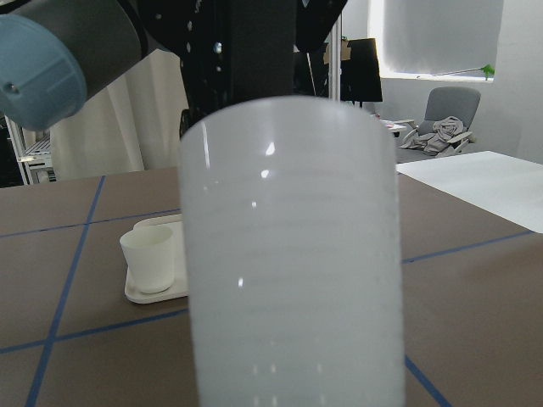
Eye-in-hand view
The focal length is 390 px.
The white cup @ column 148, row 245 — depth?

598 millimeters

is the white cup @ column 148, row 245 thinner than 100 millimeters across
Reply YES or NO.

YES

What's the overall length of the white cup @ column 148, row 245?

103 millimeters

